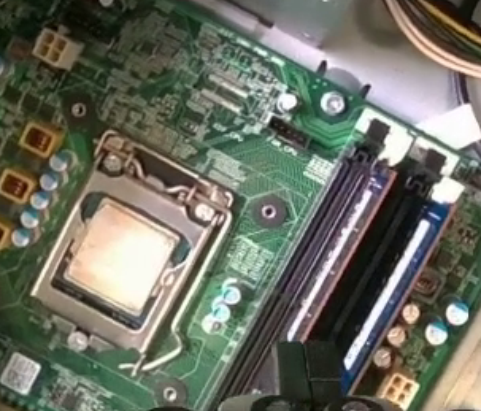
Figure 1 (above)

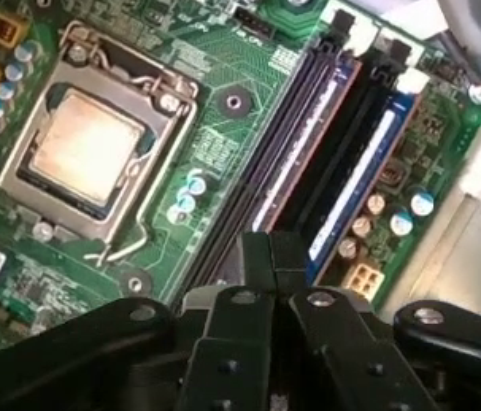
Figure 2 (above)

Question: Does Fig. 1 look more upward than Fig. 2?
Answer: yes

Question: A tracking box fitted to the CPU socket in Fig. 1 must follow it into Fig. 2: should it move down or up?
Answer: up

